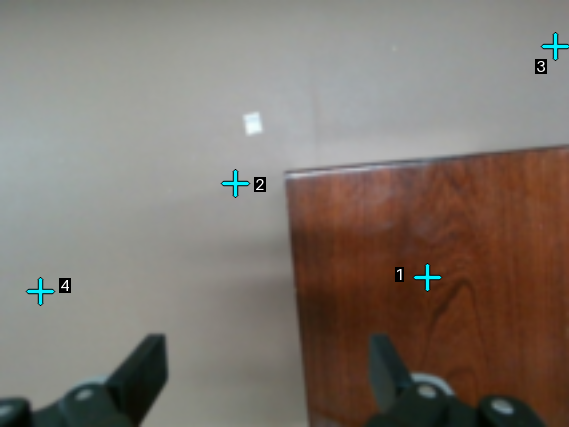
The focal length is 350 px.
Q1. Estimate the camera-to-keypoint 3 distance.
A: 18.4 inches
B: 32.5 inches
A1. A: 18.4 inches

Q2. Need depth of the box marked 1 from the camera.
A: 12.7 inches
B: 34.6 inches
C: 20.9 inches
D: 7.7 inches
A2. A: 12.7 inches

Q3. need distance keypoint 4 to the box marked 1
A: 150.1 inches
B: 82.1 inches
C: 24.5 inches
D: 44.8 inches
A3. C: 24.5 inches

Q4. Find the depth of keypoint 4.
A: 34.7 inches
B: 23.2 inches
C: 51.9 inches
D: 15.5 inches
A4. B: 23.2 inches

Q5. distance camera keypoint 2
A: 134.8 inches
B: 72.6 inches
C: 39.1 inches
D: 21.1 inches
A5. D: 21.1 inches

